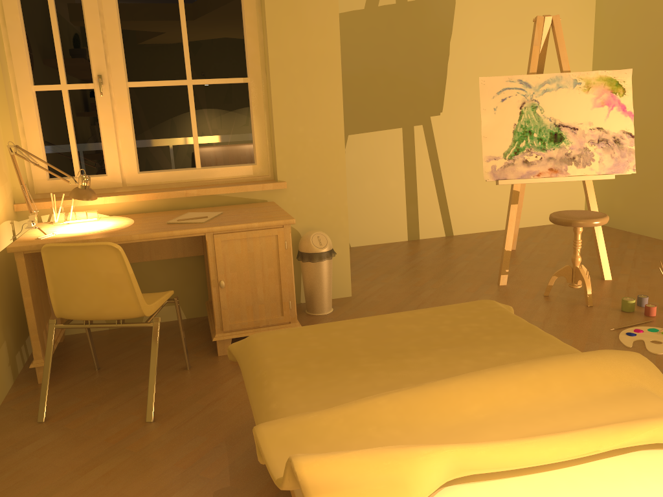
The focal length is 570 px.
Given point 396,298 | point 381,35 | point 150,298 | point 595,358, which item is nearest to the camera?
point 595,358

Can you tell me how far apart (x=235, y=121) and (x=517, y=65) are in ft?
10.3

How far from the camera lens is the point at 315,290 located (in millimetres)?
3628

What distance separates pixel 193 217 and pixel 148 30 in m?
1.20

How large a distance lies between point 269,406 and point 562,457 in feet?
2.72

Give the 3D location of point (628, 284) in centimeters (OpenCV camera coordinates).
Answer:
(204, 25, 395)

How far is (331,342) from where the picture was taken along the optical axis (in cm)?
216

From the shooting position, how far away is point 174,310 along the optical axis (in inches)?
146

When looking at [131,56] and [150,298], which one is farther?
[131,56]

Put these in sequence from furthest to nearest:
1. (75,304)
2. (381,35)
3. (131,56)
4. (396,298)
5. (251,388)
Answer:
1. (381,35)
2. (396,298)
3. (131,56)
4. (75,304)
5. (251,388)

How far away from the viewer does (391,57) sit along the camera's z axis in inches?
202

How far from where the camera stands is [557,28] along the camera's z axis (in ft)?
13.0

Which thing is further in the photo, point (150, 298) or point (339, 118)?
point (339, 118)

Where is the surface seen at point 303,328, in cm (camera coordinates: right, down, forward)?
(-11, 32, 230)

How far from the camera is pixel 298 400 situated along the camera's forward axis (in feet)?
5.70

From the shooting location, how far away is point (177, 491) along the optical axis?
201cm

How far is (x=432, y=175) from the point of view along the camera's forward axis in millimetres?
5489

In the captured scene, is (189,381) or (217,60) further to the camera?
(217,60)

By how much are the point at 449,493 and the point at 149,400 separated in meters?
1.57

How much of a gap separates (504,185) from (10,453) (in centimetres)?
478

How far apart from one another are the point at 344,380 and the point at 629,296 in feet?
8.71

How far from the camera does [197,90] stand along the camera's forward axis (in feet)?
11.8

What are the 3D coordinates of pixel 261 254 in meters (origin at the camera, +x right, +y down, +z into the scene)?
(-0.38, 0.03, 3.07)
